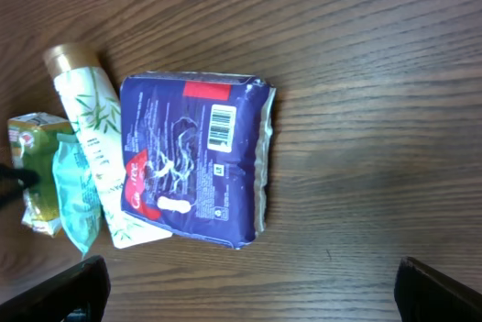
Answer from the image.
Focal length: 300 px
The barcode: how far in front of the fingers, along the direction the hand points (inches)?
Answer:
5.3 inches
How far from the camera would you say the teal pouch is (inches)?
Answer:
11.9 inches
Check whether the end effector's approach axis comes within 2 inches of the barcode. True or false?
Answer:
True
